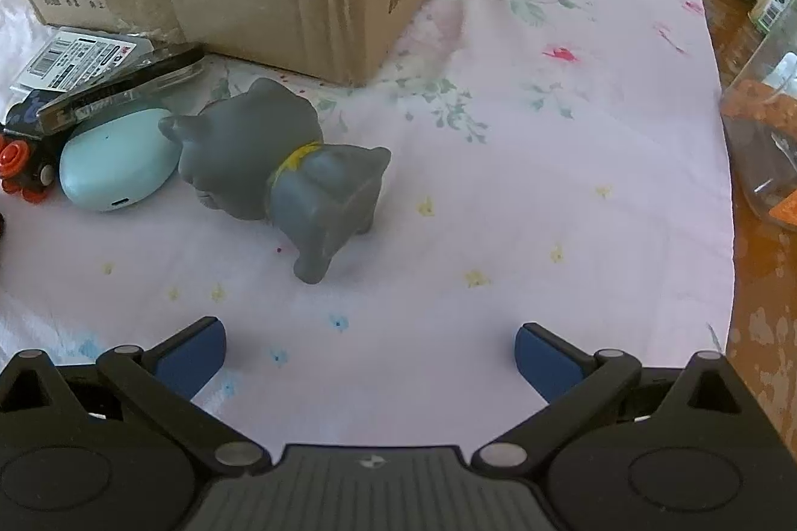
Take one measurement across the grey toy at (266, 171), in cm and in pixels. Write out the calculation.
Real size ≈ 4.6 cm
Edges: (233, 216), (314, 110)
Size in the image = √((314 − 233)² + (216 − 110)²) = 133 px
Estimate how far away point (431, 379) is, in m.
0.14
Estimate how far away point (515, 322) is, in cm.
15.2
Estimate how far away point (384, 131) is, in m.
0.19
